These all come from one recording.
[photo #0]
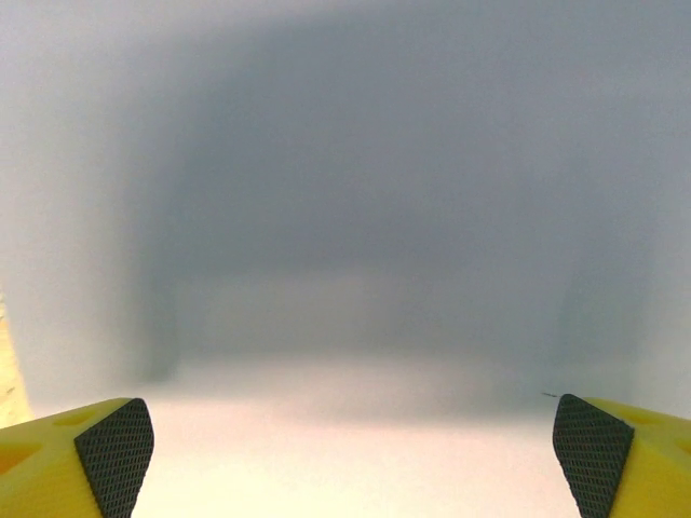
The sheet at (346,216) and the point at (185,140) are 4 cm apart.
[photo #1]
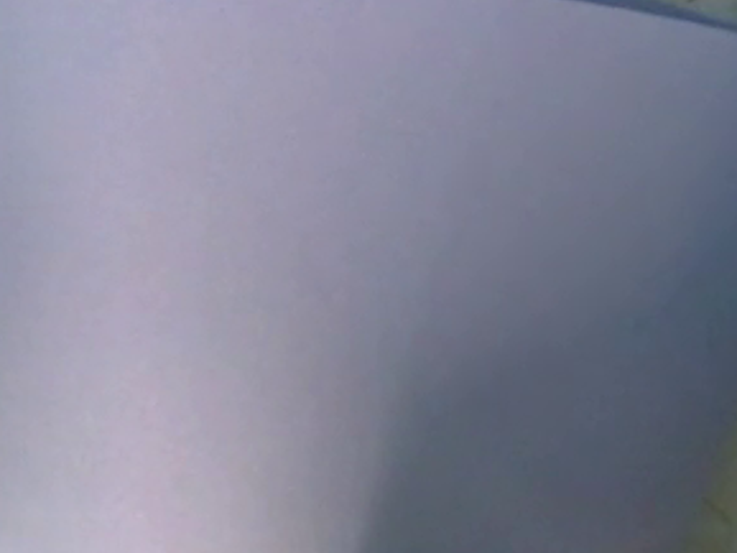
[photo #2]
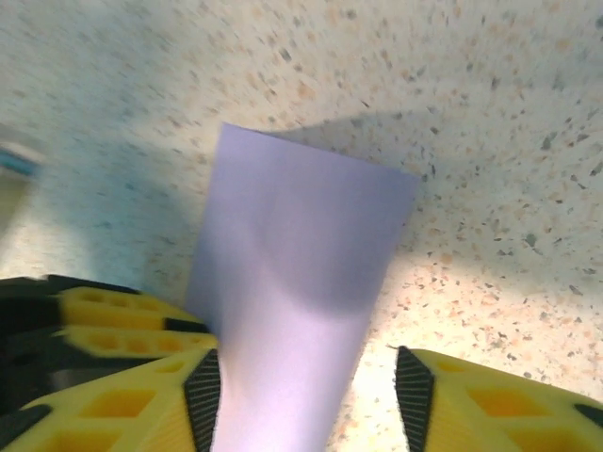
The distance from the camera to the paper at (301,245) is 15 cm.
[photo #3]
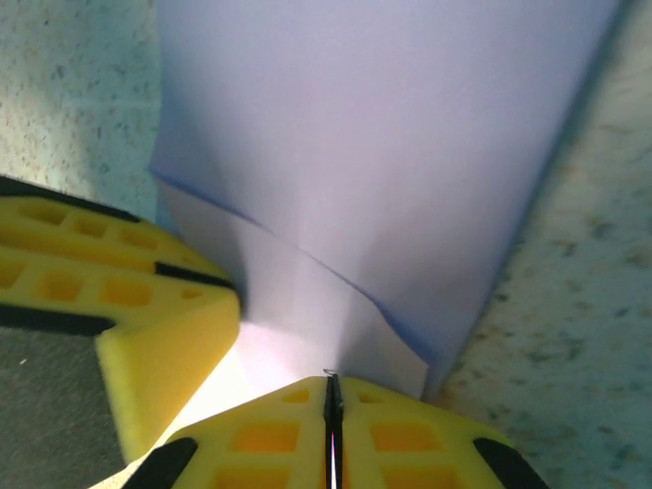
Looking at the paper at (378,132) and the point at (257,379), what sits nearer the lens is the paper at (378,132).
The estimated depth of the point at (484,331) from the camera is 7 cm.
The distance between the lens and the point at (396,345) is 8 cm.
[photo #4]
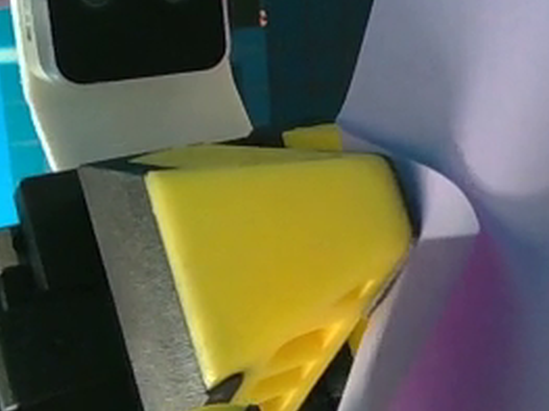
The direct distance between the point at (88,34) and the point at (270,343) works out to 10 cm.
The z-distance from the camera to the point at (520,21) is 9 cm.
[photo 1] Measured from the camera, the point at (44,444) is 12 cm away.
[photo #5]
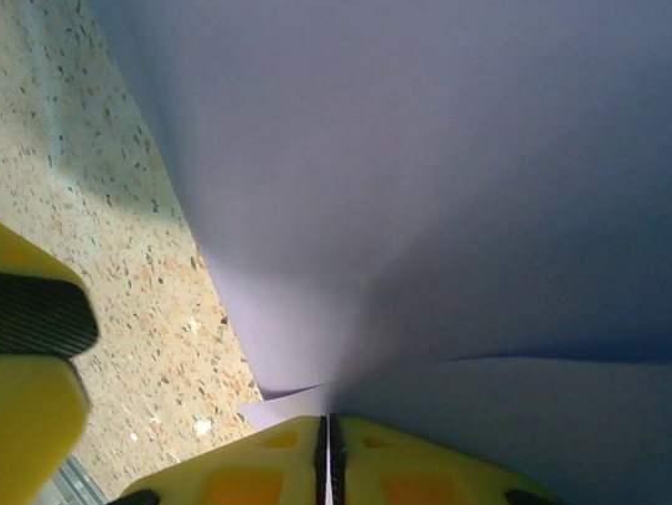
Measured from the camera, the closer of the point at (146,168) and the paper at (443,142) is the paper at (443,142).
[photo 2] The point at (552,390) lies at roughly 7 cm from the camera.
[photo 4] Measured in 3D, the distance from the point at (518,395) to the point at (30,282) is 12 cm.
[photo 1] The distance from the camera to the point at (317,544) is 10 cm.
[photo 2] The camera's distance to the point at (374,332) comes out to 14 cm.
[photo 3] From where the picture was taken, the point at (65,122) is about 15 cm away.
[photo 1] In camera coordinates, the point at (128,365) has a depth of 11 cm.
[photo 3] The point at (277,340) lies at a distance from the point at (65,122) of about 12 cm.
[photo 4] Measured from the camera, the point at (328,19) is 75 cm away.
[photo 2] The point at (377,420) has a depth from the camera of 15 cm.
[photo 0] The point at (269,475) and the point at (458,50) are 12 cm apart.
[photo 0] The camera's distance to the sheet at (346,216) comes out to 10 cm.
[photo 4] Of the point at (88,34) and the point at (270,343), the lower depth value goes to the point at (270,343).
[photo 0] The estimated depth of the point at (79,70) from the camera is 10 cm.
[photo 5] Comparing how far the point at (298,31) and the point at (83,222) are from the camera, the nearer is the point at (298,31).
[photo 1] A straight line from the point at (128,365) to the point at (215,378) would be 1 cm long.
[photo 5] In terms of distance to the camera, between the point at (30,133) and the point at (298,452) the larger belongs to the point at (30,133).
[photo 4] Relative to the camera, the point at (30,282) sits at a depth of 18 cm.
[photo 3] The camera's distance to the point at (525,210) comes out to 6 cm.
